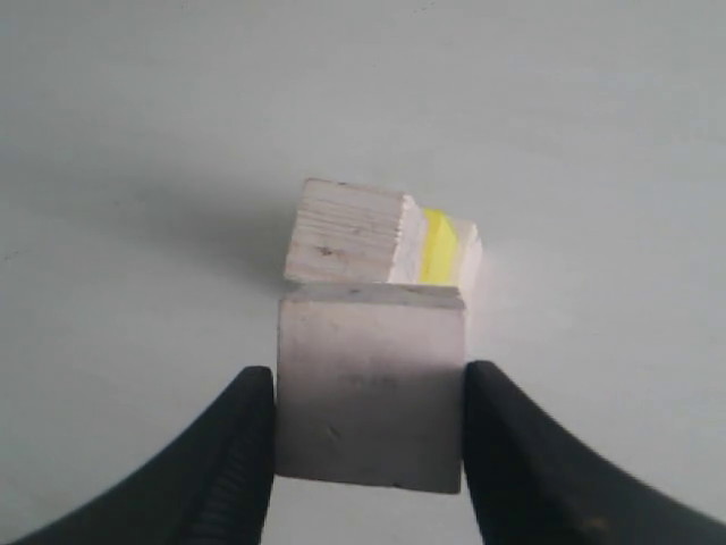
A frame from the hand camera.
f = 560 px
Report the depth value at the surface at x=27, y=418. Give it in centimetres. It's roughly 49.4 centimetres from the lens.
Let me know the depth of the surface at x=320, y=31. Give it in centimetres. Around 49.4 centimetres.
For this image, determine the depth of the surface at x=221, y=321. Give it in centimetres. Looks like 46.1 centimetres.
